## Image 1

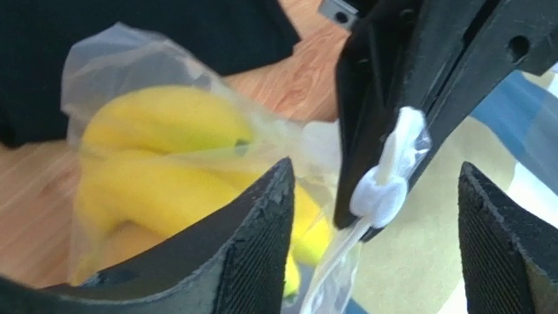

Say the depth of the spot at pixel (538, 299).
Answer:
7.0 centimetres
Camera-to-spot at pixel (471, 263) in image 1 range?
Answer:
11.8 centimetres
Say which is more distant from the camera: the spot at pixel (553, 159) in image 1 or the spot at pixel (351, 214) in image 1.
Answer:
the spot at pixel (553, 159) in image 1
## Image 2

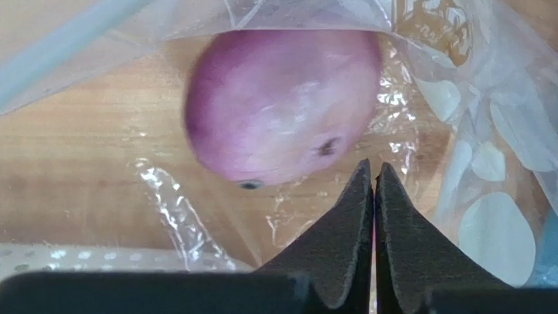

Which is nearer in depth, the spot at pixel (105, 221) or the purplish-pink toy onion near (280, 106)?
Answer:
the purplish-pink toy onion near (280, 106)
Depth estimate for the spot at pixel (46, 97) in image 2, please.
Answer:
25.9 centimetres
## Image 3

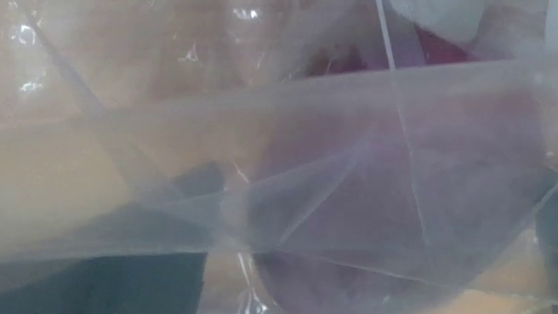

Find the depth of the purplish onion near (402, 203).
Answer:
12.2 centimetres
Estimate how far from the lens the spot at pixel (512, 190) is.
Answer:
11.6 centimetres
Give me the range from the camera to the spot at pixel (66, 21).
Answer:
14.0 centimetres
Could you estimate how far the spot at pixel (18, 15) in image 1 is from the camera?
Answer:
42.9 centimetres
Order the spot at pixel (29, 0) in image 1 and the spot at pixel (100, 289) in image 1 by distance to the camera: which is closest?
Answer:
the spot at pixel (100, 289) in image 1
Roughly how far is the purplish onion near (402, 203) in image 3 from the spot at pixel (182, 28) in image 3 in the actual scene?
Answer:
6.8 centimetres
